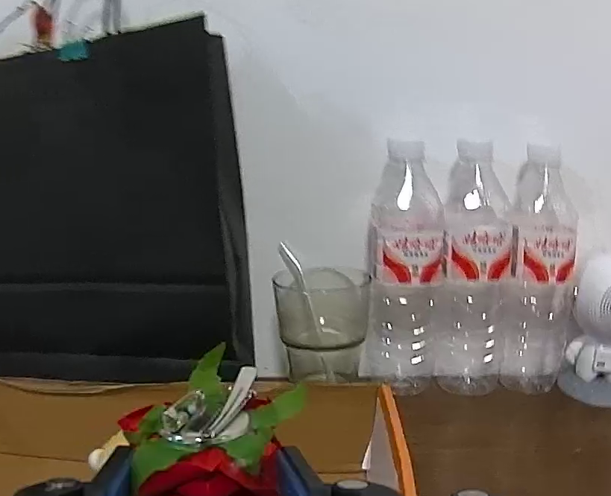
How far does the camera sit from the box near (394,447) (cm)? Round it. 29
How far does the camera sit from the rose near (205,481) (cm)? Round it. 12
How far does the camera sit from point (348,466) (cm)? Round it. 37
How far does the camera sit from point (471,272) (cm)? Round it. 47
